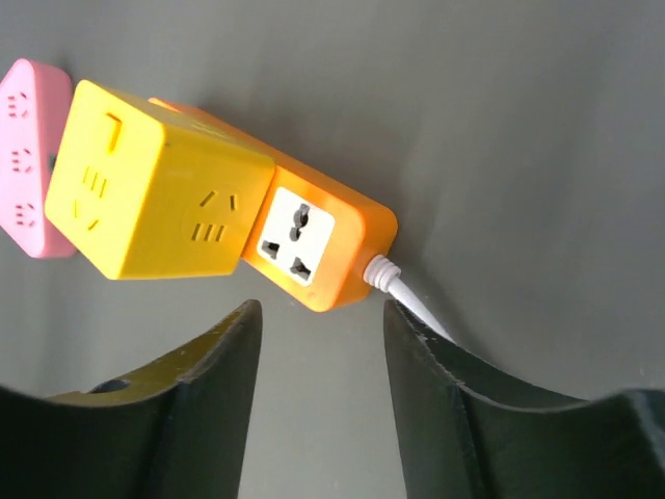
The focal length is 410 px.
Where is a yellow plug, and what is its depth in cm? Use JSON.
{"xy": [156, 192], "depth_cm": 13.5}
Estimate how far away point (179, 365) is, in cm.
8.6
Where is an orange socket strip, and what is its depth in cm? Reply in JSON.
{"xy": [364, 228], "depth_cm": 15.5}
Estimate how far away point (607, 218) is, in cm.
14.0
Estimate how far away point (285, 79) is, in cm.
21.0
